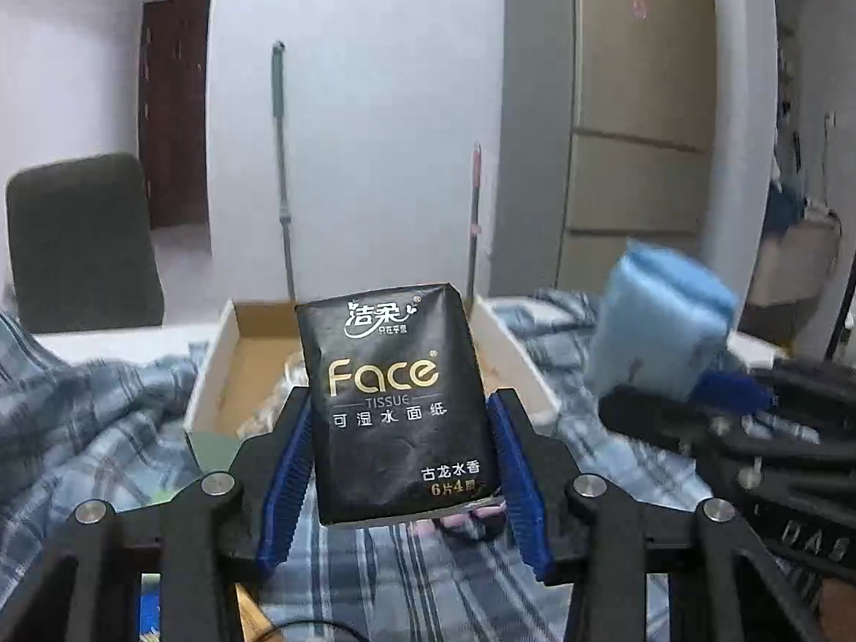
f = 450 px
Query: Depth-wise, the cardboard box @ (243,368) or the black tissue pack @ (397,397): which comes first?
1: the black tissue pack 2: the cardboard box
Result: 1: the black tissue pack
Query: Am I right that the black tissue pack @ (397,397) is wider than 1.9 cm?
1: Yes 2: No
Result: 1: Yes
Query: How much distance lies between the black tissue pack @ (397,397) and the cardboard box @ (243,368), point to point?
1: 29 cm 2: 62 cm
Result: 1: 29 cm
